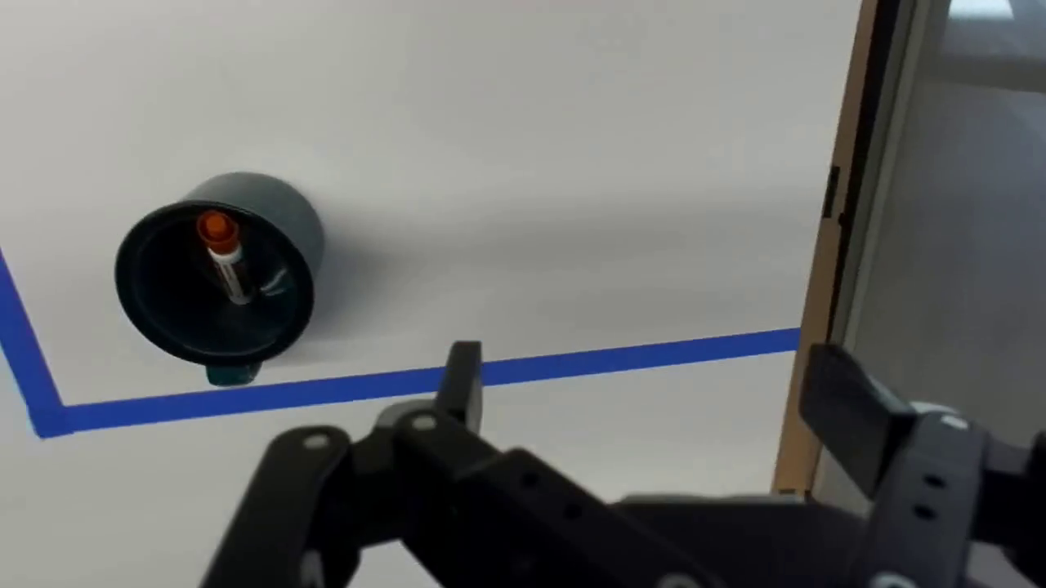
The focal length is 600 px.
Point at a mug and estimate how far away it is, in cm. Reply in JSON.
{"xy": [282, 209], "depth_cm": 36.6}
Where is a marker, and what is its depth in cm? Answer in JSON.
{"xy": [230, 261], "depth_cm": 34.5}
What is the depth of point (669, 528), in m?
0.090
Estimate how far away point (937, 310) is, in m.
1.342
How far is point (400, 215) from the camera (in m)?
0.436
